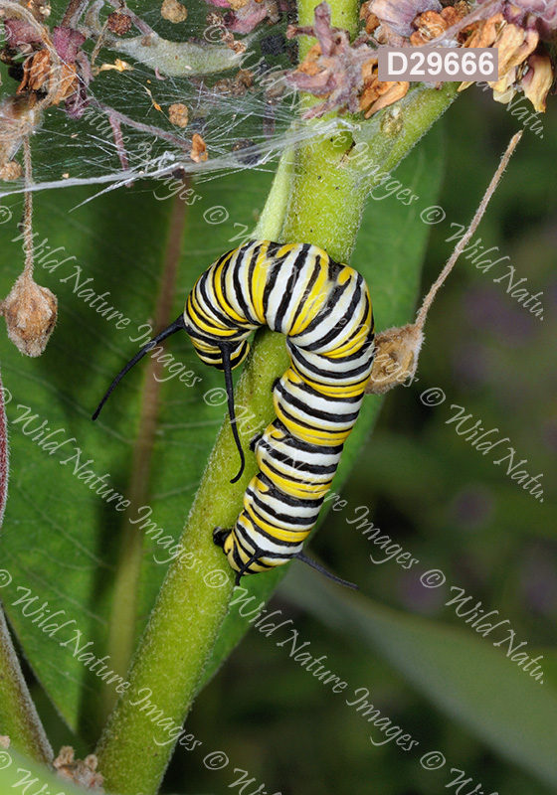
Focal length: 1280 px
Checking: how far is the monarch caterpillar seen at column 301, row 390 from my camera right now? Answer in a sentence. Answer: The camera is 12.0 centimeters from the monarch caterpillar seen at column 301, row 390.
